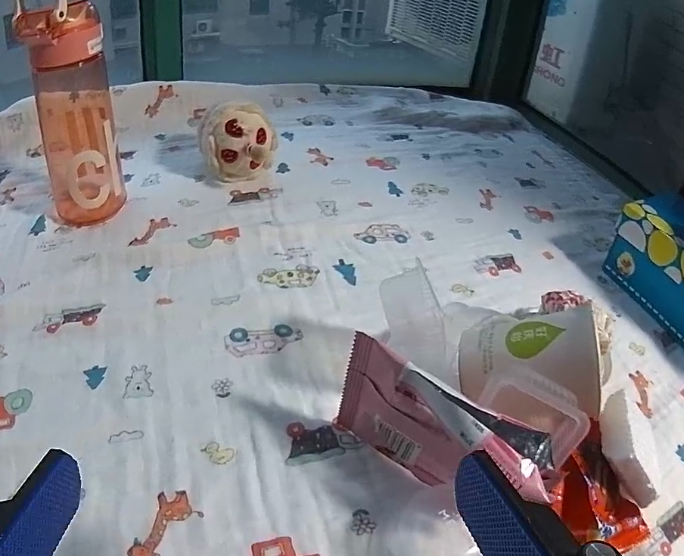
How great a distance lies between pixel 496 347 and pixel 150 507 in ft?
0.691

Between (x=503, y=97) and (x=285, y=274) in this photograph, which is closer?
(x=285, y=274)

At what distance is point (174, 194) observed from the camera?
0.453 meters

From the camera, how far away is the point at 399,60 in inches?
29.86

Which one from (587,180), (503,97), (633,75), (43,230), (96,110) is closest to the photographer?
(96,110)

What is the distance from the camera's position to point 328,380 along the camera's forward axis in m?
0.302

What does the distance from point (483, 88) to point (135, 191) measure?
2.268 ft

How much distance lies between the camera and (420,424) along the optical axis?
22.3 cm

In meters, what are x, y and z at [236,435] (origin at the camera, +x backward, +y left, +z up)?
(-0.259, 0.061, -0.093)

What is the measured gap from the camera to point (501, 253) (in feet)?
1.471

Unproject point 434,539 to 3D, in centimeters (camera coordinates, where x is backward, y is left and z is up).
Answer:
(-22.3, -5.5, -14.0)

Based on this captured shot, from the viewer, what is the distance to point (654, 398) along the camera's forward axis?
0.325 meters

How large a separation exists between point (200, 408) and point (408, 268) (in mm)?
218

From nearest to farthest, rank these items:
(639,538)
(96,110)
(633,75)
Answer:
(639,538), (96,110), (633,75)

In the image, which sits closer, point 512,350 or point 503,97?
point 512,350

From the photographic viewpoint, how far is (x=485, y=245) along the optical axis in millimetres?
455

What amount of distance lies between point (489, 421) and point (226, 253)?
10.29 inches

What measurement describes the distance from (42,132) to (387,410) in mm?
362

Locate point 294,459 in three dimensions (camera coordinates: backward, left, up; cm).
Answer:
(-25.3, 2.5, -10.4)

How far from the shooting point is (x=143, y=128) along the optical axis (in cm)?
56.1

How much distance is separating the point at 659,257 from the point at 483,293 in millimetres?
197

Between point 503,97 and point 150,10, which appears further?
point 503,97

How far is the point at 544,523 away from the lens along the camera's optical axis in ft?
0.259
